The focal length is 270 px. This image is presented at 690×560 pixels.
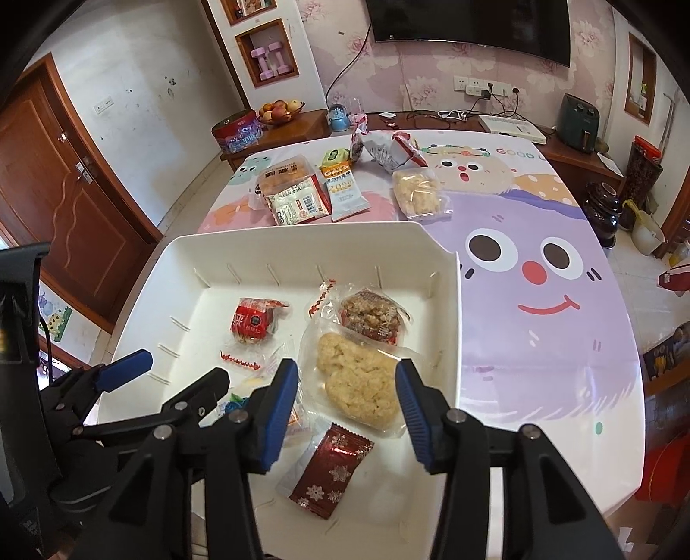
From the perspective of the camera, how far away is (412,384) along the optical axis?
9.5cm

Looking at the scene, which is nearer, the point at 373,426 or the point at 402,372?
the point at 402,372

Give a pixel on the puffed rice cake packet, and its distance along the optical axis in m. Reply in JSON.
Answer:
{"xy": [358, 384], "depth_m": 0.192}

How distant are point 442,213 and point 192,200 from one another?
238.1 cm

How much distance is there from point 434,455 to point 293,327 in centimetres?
22.2

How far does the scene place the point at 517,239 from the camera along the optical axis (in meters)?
0.271

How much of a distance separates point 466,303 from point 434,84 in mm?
1466

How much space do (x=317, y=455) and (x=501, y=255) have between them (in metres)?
0.279

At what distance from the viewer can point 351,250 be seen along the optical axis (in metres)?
0.234

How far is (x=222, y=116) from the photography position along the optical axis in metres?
2.147

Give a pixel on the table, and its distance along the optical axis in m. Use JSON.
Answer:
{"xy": [539, 345], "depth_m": 0.202}

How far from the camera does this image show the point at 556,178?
0.318 meters

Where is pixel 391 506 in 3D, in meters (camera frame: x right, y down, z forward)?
(0.037, 0.168, 0.160)

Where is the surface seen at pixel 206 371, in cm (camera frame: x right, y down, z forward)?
(-15.8, 8.4, 26.1)

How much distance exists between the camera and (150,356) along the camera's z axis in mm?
172

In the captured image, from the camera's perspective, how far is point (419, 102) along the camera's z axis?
45.70 inches

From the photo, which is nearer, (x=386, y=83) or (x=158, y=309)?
(x=158, y=309)

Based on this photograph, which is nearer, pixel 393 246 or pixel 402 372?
pixel 402 372

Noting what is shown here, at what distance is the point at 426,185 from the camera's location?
0.312m
